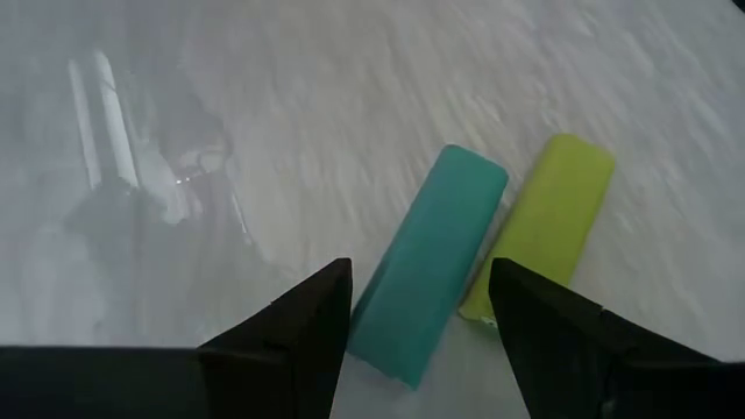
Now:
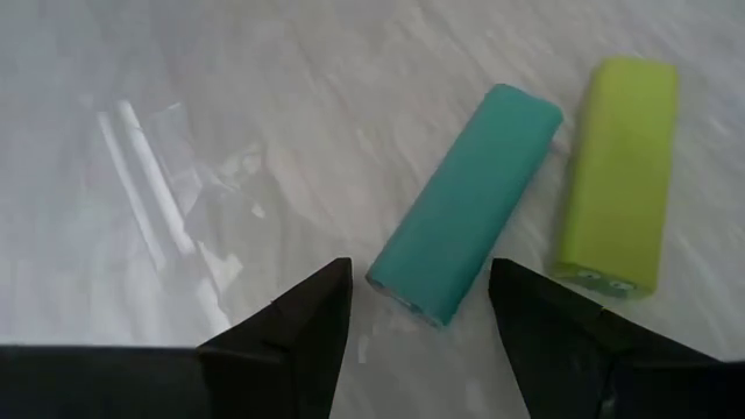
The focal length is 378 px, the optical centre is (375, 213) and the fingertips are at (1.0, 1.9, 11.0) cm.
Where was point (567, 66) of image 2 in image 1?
[512, 138]
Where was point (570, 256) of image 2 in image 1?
[475, 308]
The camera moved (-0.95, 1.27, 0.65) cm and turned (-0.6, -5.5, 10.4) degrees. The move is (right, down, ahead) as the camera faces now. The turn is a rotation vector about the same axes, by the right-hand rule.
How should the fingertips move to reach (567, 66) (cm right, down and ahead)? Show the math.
Match in image 1: (512, 138)
Lens distortion: small
With the camera's turn undone = (512, 138) rotated by (0.6, 5.5, -10.4) degrees = (538, 103)
Shift in y = 103 - 66 = 37 px
Pixels from centre = 103 - 213 = -110 px
Depth = (focal length * move down - pixels from centre * move ahead) / shift = (378 * 1.27 - (-110) * 0.65) / 37 = (480.06 - (-71.5)) / 37 = 551.56 / 37 = 14.9 cm
Right of the camera = (x - centre x) * depth / focal length = (567 - 375) * 14.9 / 378 = 7.6 cm
Down from the camera = (y - centre y) * depth / focal length = (66 - 213) * 14.9 / 378 = -5.8 cm
From the fingertips = (right, down, depth) - fingertips = (7.6, -5.8, 14.9) - (1.0, 1.9, 11.0) = (6.6, -7.7, 3.9) cm
Between the fingers? no
